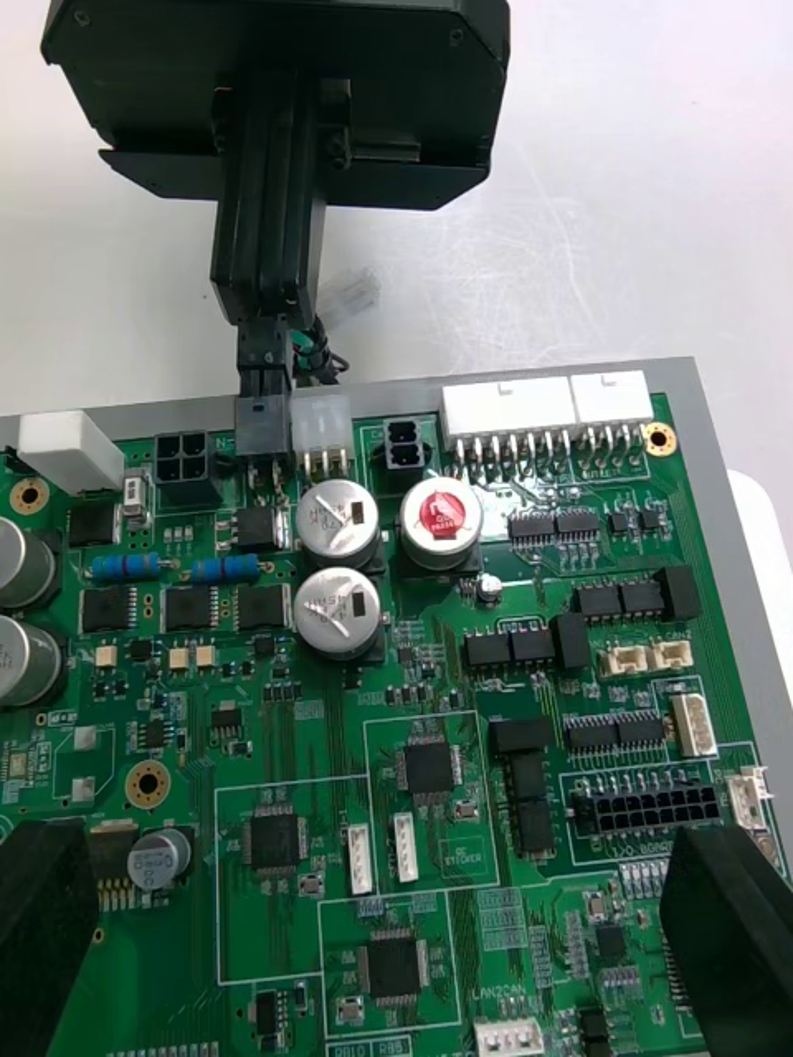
[INFO] width (the plug): 1.2 centimeters
[INFO] the plug depth (from camera): 14.8 centimeters
[INFO] direct distance the plug at [260, 425]–the white header at [324, 425]: 1.5 centimeters
[INFO] sensor-to-white header distance: 15.2 centimeters
